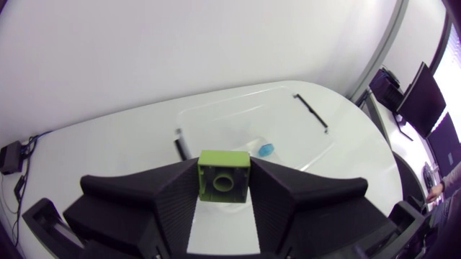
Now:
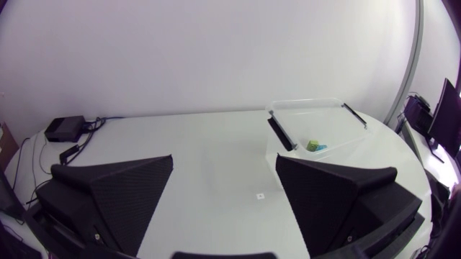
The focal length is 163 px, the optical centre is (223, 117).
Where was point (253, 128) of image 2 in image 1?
[179, 125]
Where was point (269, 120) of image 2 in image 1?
[175, 142]
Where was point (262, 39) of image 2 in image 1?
[180, 8]
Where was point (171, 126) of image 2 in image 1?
[91, 137]
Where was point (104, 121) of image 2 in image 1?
[36, 141]
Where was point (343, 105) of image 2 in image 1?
[296, 96]
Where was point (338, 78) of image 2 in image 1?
[293, 48]
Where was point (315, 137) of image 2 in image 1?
[261, 127]
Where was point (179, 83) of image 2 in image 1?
[88, 85]
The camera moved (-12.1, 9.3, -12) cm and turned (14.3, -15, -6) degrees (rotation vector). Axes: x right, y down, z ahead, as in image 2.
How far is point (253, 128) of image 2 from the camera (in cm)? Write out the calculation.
In image 1: (179, 125)
Lens distortion: small
Without the rotation = (179, 125) rotated by (-14.3, 15, 6) degrees = (219, 164)
Parallax in y = 164 - 128 = 36 px
Pixels from centre = 164 - 117 = 47 px
Depth = (focal length * move down - pixels from centre * move ahead) / parallax = (163 * 9.3 - 47 * (-12)) / 36 = (1515.9 - (-564)) / 36 = 2079.9 / 36 = 57.8 cm
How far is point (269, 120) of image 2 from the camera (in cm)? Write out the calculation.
In image 1: (175, 142)
Lens distortion: small
Without the rotation = (175, 142) rotated by (-14.3, 15, 6) degrees = (213, 181)
Parallax in y = 181 - 120 = 61 px
Pixels from centre = 181 - 117 = 64 px
Depth = (focal length * move down - pixels from centre * move ahead) / parallax = (163 * 9.3 - 64 * (-12)) / 61 = (1515.9 - (-768)) / 61 = 2283.9 / 61 = 37.4 cm
